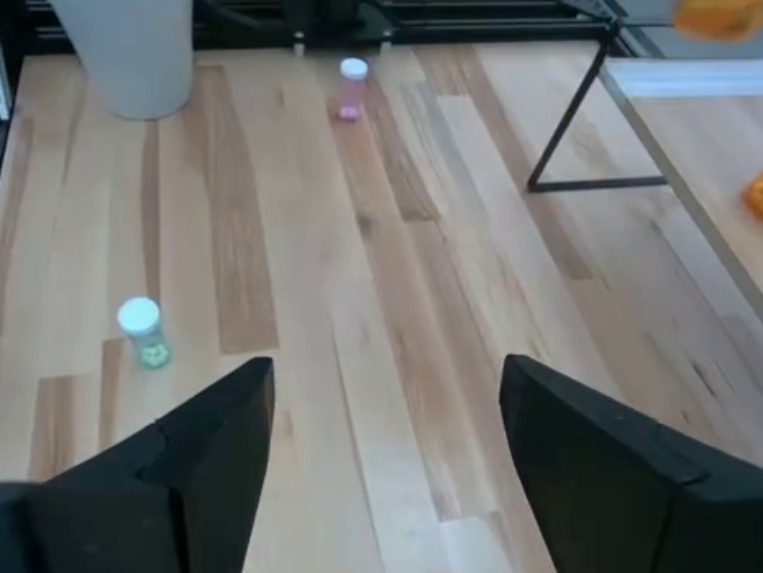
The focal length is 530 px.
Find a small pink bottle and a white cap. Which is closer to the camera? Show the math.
Small pink bottle: pixel (353, 66), depth ≈ 53.4 cm
White cap: pixel (138, 312), depth ≈ 35.2 cm
Compare the depths: 35.2 < 53.4
Closer to the camera: white cap
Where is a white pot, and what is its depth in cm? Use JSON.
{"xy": [127, 28], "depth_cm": 45.2}
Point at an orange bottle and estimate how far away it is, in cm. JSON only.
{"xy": [721, 15], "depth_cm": 22.3}
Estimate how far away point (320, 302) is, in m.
0.444
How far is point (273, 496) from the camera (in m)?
0.355
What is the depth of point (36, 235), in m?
0.454
